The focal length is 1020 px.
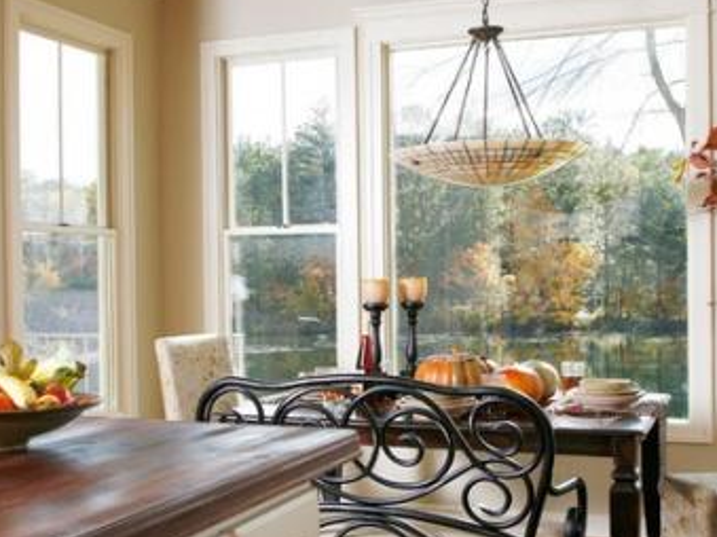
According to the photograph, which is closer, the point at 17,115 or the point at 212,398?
the point at 212,398

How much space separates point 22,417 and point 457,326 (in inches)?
129

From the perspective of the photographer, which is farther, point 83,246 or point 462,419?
point 83,246

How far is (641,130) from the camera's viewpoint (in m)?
4.59

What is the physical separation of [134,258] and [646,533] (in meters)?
2.71

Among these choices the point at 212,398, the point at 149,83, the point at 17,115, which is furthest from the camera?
the point at 149,83

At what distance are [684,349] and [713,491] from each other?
129 centimetres

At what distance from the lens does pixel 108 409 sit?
195 inches

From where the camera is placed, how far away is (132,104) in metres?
5.09

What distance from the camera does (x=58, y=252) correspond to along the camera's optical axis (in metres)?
4.64

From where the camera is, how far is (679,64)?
452 cm

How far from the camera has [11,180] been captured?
4.19 metres

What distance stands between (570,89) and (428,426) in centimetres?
219

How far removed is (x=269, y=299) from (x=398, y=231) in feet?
2.49

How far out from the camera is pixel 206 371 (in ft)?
12.5

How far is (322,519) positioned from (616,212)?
2344 mm

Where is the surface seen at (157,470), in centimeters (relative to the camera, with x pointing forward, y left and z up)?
(163, 32, -32)

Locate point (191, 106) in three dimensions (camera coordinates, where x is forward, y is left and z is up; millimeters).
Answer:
(5298, 863, 834)

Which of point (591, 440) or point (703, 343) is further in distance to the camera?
point (703, 343)

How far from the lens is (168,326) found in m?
5.32

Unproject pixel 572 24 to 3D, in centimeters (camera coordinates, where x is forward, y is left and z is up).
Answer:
(462, -95, 109)

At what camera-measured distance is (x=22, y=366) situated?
74.4 inches

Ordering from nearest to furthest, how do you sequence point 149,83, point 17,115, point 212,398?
point 212,398, point 17,115, point 149,83
